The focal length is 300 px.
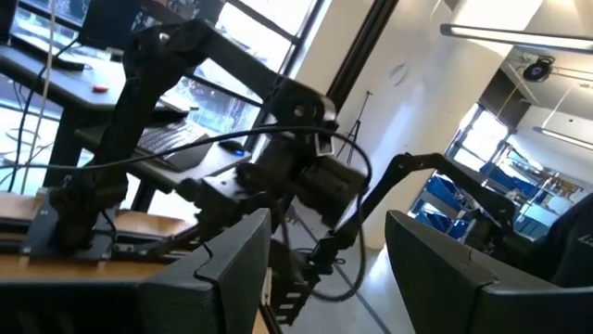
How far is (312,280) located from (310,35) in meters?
2.955

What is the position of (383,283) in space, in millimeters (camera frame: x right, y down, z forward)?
(805, 1089, 2876)

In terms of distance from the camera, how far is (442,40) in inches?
118.91

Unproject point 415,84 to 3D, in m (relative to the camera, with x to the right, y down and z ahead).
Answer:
(1.235, -0.905, 3.179)

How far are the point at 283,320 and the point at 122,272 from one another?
478 millimetres

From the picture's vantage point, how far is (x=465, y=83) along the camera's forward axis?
2.971 meters

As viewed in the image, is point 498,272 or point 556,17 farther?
point 556,17

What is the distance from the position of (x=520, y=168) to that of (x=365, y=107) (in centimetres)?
283.9

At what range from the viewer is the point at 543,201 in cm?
431.0

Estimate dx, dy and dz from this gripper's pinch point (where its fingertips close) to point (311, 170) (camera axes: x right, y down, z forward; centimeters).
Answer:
(0.5, -1.9, 25.0)

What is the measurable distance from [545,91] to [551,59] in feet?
2.178

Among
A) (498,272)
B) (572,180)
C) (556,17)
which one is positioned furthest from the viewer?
(572,180)

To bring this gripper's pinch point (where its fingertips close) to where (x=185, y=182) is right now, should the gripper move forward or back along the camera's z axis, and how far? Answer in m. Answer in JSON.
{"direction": "forward", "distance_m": 0.274}

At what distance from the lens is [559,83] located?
12.502ft

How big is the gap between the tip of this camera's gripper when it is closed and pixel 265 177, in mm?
253

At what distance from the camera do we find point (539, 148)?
4456 millimetres

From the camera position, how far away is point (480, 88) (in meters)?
2.993

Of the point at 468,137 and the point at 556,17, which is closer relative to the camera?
the point at 556,17

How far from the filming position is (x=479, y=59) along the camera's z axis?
2.912 metres

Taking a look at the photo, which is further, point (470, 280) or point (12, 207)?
point (12, 207)

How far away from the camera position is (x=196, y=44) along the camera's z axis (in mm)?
398

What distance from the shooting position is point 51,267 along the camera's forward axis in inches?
19.38

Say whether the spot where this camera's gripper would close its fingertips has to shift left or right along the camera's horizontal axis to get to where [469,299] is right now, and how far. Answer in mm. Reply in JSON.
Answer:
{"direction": "right", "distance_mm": 25}

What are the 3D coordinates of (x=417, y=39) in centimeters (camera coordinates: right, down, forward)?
(124.3, -137.5, 314.1)

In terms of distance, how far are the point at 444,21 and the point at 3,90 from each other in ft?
13.037

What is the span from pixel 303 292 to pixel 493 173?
14.461ft

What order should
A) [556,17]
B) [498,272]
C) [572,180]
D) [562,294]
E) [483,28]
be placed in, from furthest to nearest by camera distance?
[572,180] → [556,17] → [483,28] → [498,272] → [562,294]
